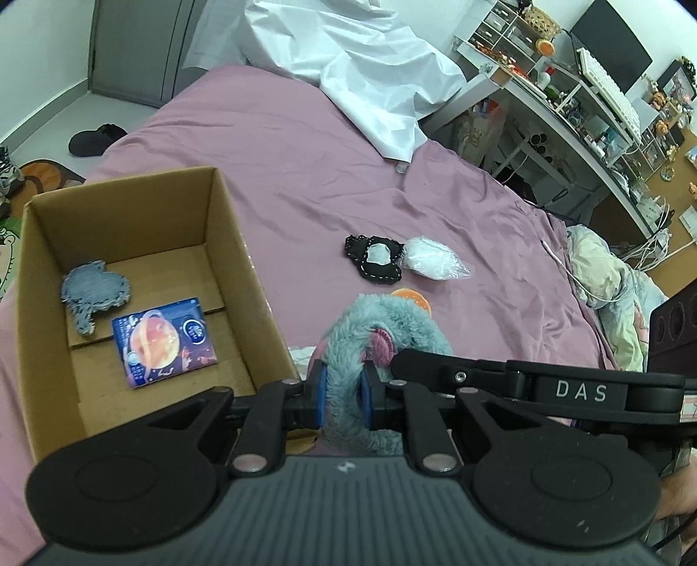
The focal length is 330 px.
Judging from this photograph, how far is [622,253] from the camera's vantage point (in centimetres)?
83.3

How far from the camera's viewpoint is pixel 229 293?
0.792 ft

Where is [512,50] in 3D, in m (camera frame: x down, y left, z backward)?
(-0.709, -0.497, -0.661)

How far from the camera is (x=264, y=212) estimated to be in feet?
1.089

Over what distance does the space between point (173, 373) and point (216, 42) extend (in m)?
0.755

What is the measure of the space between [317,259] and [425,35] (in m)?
0.950

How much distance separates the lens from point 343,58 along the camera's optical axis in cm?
57.5

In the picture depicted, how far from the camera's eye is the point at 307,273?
0.319m

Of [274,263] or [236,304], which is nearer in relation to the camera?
[236,304]

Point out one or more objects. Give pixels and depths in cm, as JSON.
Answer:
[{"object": "box", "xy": [131, 279], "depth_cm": 23.4}]

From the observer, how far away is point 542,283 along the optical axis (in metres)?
0.530

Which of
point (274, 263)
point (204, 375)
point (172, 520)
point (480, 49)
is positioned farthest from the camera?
point (480, 49)

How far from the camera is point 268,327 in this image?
0.184 metres

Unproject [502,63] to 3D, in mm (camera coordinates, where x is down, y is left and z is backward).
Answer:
(-618, -429, -643)

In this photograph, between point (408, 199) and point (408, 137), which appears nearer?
point (408, 199)

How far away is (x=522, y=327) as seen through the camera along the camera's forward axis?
14.40 inches

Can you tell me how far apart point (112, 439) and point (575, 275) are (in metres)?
0.783

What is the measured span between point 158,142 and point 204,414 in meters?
0.377
